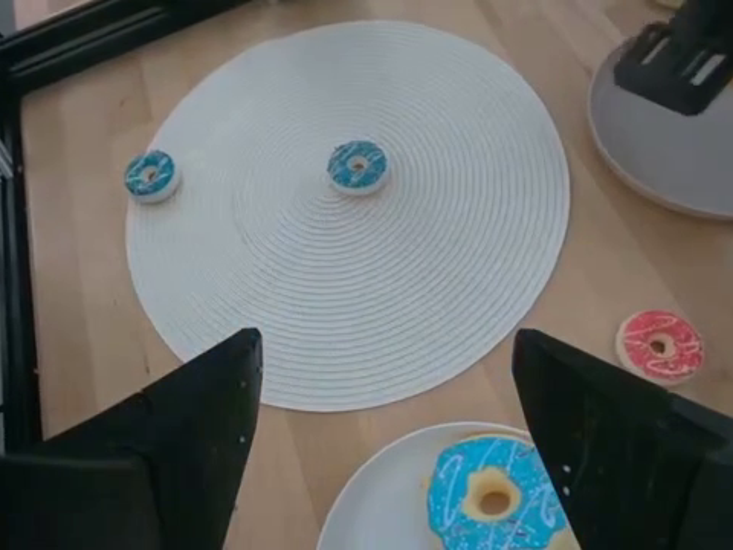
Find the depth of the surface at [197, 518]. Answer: 7.2 cm.
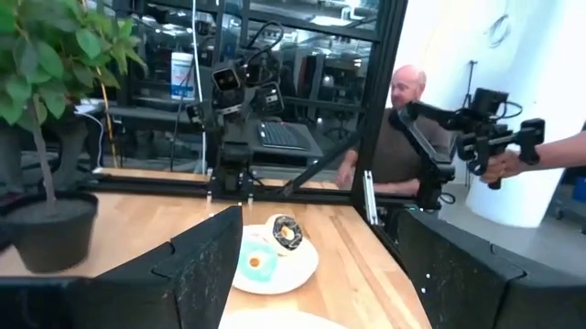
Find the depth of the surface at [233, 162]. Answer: 77.6 cm.
